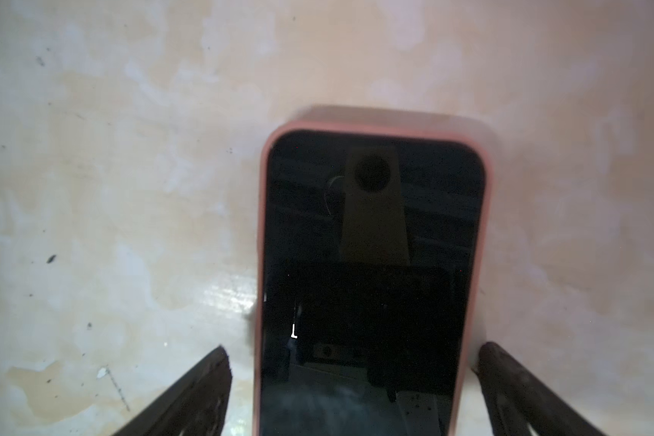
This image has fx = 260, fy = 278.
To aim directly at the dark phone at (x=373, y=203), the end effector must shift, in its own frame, up.
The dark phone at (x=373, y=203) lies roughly 2.2 in from the fingertips.
